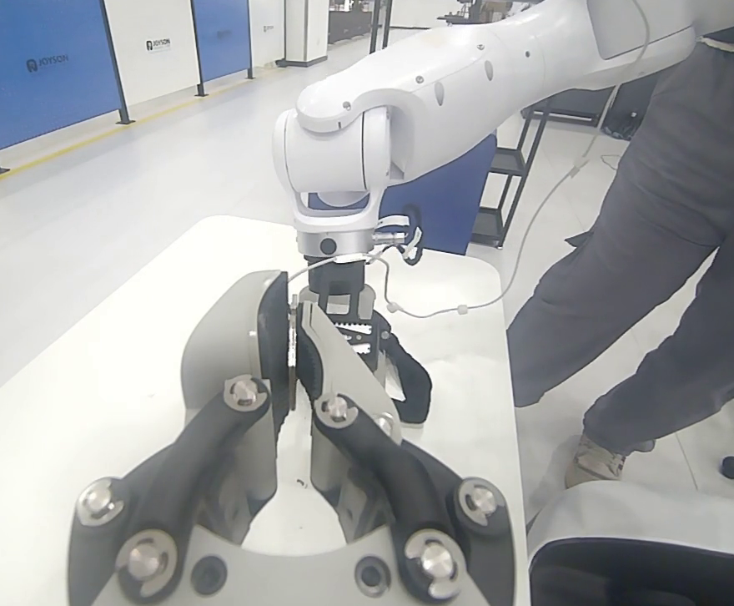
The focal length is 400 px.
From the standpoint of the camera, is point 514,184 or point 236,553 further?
point 514,184

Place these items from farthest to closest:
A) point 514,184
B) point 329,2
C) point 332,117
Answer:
1. point 329,2
2. point 514,184
3. point 332,117

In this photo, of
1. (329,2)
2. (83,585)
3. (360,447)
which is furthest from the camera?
(329,2)

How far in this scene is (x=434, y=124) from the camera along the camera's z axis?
1.076 ft

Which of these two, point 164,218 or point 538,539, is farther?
point 164,218

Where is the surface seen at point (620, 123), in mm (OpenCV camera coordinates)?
(2564, -1811, 4354)

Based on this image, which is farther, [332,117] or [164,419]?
[164,419]

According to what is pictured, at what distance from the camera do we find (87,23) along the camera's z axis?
2.81m

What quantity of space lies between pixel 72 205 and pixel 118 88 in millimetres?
1888

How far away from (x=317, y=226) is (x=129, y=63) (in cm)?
430.8

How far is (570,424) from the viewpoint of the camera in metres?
1.32

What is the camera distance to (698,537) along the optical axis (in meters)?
0.70

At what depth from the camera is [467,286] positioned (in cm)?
70.2

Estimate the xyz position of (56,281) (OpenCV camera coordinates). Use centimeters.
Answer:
(-136.8, -9.5, 155.0)

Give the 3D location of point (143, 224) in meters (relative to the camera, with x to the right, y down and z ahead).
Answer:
(-1.234, -0.441, 2.040)

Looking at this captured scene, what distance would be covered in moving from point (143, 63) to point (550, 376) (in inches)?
173.33

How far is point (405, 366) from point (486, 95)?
278mm

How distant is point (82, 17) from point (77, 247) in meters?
2.40

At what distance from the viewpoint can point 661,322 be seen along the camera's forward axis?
5.826 feet

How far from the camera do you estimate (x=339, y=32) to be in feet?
21.89

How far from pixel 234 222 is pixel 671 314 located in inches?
73.53

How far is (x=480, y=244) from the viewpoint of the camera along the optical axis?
7.314ft

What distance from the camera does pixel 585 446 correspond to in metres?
1.14
